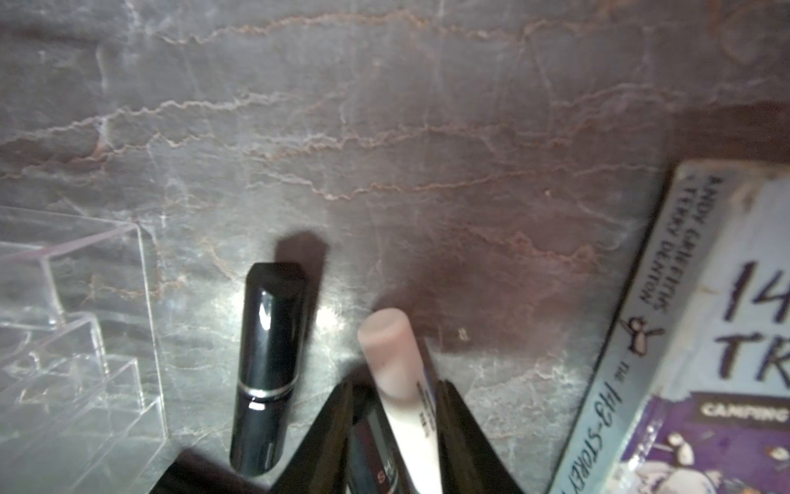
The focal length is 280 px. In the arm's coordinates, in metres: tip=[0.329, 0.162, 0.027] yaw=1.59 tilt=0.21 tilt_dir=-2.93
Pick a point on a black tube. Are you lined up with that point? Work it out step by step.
Black tube: at (376, 449)
Going straight down, the gripper lands at: (391, 399)
Error right in the picture: about -0.005 m
Error up in the picture: about -0.025 m
Picture right, in the arm's axes = (cos(yaw), sin(yaw)) = (cos(1.59), sin(1.59)) = (-0.019, 1.000)
Picture up, in the arm's axes = (-sin(yaw), cos(yaw)) = (-1.000, -0.019)
Move = error right * picture right + error up * picture up = -0.005 * (-0.019, 1.000) + (-0.025) * (-1.000, -0.019) = (0.025, -0.005) m
New position = tip + move = (0.329, 0.162) + (0.025, -0.005) = (0.354, 0.157) m
Length of the move = sqrt(0.025^2 + (-0.005)^2) = 0.025 m
Lined up (within 0.02 m)? 0.025 >= 0.02, so no
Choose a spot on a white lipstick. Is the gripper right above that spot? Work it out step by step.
White lipstick: at (402, 385)
Going straight down, the gripper lands at: (391, 399)
Error right in the picture: about 0.004 m
Error up in the picture: about 0.005 m
Picture right, in the arm's axes = (cos(yaw), sin(yaw)) = (cos(1.59), sin(1.59)) = (-0.019, 1.000)
Picture up, in the arm's axes = (-sin(yaw), cos(yaw)) = (-1.000, -0.019)
Move = error right * picture right + error up * picture up = 0.004 * (-0.019, 1.000) + 0.005 * (-1.000, -0.019) = (-0.005, 0.004) m
New position = tip + move = (0.329, 0.162) + (-0.005, 0.004) = (0.324, 0.166) m
Length of the move = sqrt((-0.005)^2 + 0.004^2) = 0.006 m
Lined up (within 0.02 m)? 0.006 < 0.02, so yes
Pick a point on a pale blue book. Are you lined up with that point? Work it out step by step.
Pale blue book: at (705, 341)
Going straight down, the gripper lands at: (391, 399)
Error right in the picture: about 0.094 m
Error up in the picture: about 0.026 m
Picture right, in the arm's axes = (cos(yaw), sin(yaw)) = (cos(1.59), sin(1.59)) = (-0.019, 1.000)
Picture up, in the arm's axes = (-sin(yaw), cos(yaw)) = (-1.000, -0.019)
Move = error right * picture right + error up * picture up = 0.094 * (-0.019, 1.000) + 0.026 * (-1.000, -0.019) = (-0.028, 0.094) m
New position = tip + move = (0.329, 0.162) + (-0.028, 0.094) = (0.301, 0.256) m
Length of the move = sqrt((-0.028)^2 + 0.094^2) = 0.098 m
Lined up (within 0.02 m)? 0.098 >= 0.02, so no
